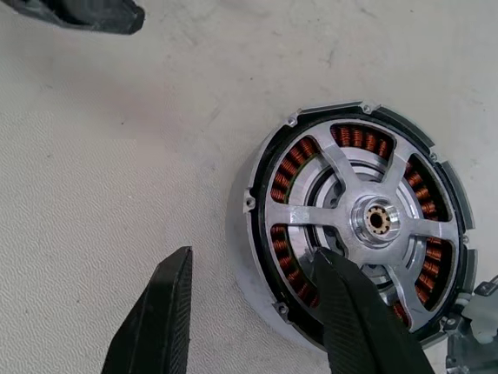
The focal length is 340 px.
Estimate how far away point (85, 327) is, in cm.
12.2
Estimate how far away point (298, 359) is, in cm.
13.4
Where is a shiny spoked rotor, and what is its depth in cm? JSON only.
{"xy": [348, 180], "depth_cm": 11.0}
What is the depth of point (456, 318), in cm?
11.9
